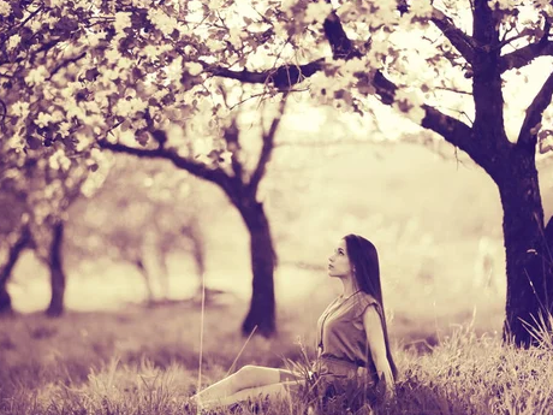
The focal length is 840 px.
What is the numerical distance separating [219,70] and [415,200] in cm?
1739

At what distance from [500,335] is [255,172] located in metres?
9.24

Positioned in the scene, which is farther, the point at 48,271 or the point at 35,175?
the point at 48,271

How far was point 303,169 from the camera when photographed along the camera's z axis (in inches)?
909

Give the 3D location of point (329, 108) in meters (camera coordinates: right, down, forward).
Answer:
(1.30, -2.39, 20.42)

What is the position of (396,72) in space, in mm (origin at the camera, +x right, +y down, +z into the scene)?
(1317, -1484, 9283)

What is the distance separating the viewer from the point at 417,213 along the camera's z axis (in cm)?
2692

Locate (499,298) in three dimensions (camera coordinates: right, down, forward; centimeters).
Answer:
(617, 253, 2349)

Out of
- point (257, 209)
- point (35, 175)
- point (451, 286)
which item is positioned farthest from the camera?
point (451, 286)

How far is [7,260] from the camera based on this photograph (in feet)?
83.3

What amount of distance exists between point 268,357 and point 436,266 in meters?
9.61

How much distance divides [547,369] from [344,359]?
2.09 m

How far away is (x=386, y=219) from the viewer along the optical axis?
2777 centimetres

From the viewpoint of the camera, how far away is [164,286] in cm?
2990

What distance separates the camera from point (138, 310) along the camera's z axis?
26.7 m

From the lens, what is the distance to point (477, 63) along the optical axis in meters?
10.0

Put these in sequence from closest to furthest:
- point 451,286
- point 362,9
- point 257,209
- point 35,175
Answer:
point 362,9 < point 257,209 < point 35,175 < point 451,286

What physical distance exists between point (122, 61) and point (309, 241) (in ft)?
52.5

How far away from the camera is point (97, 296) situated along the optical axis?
28.0 m

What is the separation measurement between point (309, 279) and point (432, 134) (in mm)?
5403

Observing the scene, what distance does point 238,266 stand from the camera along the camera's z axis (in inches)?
897

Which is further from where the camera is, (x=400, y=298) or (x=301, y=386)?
(x=400, y=298)

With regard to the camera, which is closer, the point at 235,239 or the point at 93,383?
the point at 93,383
